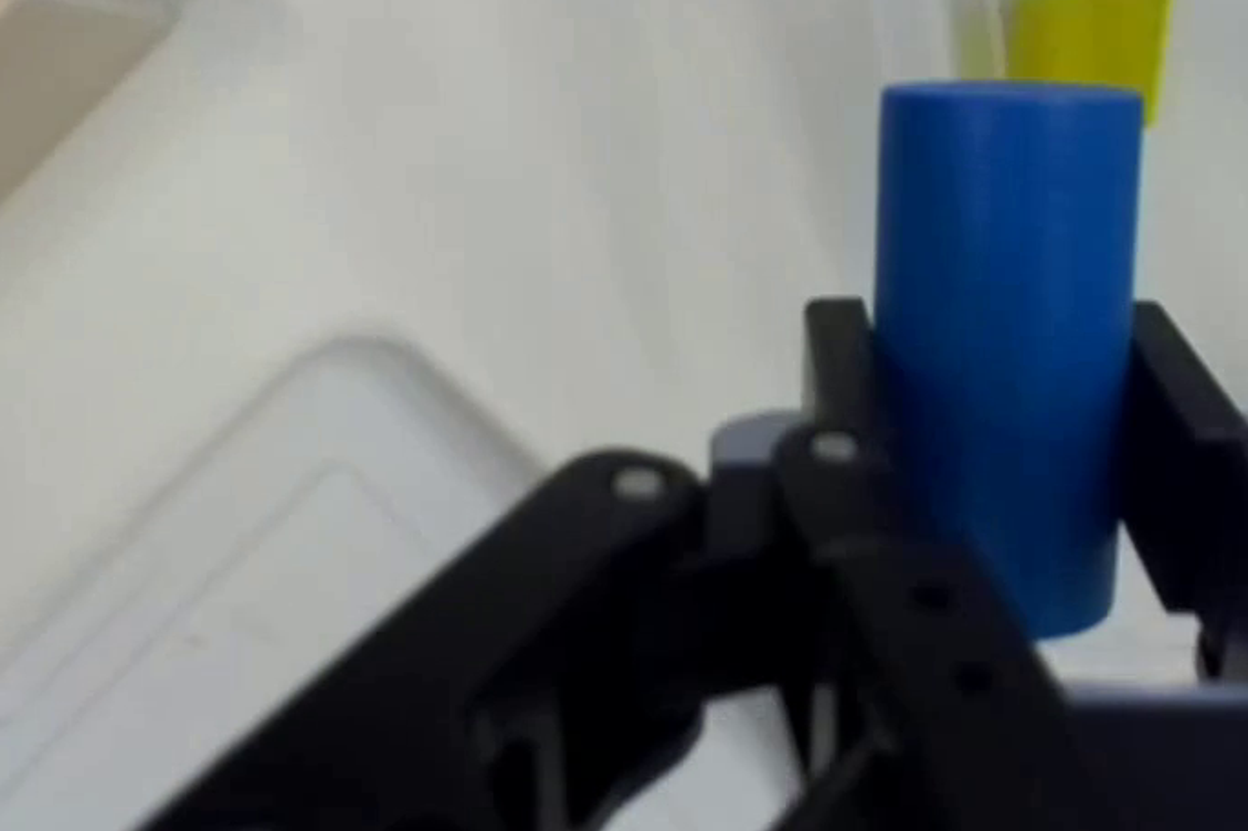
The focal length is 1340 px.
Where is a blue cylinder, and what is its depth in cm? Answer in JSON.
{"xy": [1009, 185], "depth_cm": 14.6}
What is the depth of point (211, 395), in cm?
34.5
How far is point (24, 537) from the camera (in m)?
0.353
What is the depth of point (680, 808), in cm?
33.3
